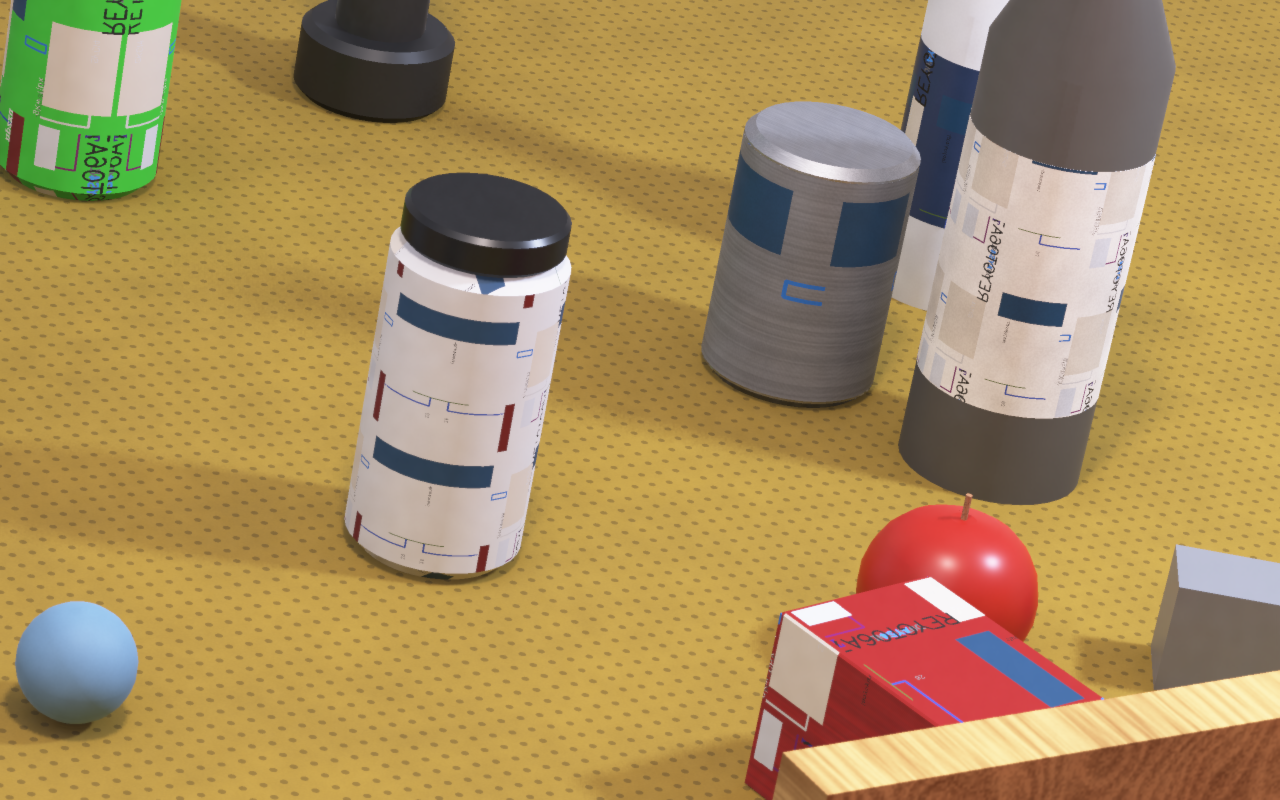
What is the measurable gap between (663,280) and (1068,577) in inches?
10.80

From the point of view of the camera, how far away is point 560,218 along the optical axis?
6.180ft

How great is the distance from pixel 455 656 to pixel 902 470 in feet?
0.906

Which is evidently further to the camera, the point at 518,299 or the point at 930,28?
the point at 930,28

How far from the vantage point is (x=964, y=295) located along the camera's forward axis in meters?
2.032

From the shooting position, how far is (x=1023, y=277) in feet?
6.613

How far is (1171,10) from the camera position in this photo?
8.539 ft

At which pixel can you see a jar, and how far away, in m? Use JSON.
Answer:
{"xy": [459, 375], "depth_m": 1.875}

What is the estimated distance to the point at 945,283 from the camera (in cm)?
204.2

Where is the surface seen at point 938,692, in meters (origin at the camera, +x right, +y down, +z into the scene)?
(0.104, 0.101, 1.756)

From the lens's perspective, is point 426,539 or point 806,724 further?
point 426,539

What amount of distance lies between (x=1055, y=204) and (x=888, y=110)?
42.2 centimetres

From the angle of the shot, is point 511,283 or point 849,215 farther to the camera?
point 849,215

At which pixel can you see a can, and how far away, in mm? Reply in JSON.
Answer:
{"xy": [810, 254], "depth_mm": 2072}

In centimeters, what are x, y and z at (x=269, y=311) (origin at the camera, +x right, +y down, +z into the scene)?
(-15.4, -3.7, 210.3)

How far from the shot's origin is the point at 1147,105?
199.3cm

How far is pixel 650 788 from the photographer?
5.929 feet

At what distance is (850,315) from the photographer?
2089mm

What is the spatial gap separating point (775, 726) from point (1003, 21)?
346 mm
